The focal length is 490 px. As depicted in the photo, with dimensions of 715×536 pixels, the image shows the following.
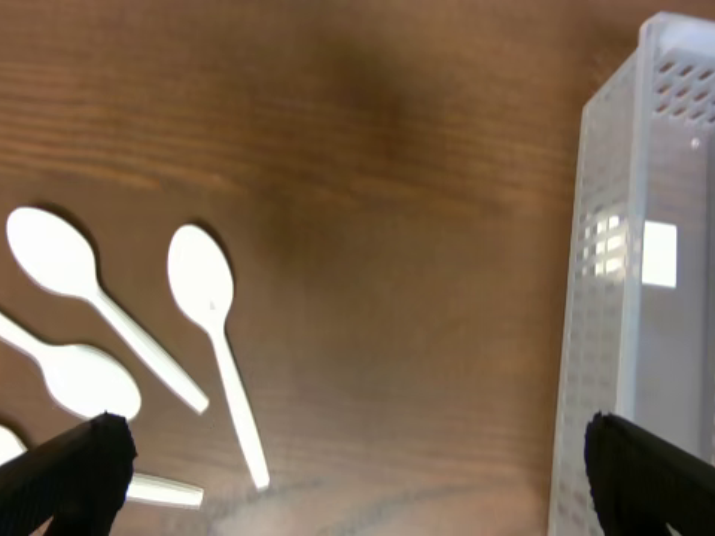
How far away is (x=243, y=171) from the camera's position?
0.33 meters

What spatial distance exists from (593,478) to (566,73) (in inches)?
13.83

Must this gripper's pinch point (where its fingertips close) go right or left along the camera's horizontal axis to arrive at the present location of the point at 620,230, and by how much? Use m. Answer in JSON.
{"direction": "right", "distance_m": 0.150}

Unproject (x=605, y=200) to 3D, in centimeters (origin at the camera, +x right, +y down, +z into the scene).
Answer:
(15.3, -4.2, 29.9)

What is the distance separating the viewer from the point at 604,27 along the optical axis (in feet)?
1.23

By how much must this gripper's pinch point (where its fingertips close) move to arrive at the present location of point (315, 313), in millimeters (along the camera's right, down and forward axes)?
(-26, -4, 224)

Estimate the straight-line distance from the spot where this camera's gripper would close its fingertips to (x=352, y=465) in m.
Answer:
0.23

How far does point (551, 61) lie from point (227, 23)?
24.3cm

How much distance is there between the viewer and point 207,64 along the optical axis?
0.34 m

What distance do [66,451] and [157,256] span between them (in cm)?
25.6

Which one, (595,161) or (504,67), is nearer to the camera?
(595,161)

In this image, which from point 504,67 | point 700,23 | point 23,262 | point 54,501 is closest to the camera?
point 54,501

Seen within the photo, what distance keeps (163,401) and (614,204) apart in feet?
0.98

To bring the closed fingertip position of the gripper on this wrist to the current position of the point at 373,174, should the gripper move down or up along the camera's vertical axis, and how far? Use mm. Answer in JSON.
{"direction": "up", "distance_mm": 99}

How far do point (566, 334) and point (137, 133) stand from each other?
0.32 meters

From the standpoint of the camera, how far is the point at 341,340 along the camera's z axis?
31.8 centimetres

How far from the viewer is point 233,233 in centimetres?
32.2

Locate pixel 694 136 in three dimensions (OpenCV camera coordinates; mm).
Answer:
(251, -98, 359)

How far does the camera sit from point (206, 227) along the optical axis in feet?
1.05

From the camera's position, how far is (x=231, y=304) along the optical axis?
1.032ft

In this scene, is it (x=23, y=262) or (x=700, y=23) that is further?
(x=23, y=262)

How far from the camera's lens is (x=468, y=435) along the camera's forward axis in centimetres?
31.7

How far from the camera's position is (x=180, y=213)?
0.32m

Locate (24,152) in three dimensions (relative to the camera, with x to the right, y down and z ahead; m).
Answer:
(-0.222, -0.077, 0.317)

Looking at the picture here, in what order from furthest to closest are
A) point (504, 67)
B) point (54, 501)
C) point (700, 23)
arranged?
1. point (504, 67)
2. point (700, 23)
3. point (54, 501)

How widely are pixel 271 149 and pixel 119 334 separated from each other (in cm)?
15.7

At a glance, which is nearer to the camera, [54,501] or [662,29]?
[54,501]
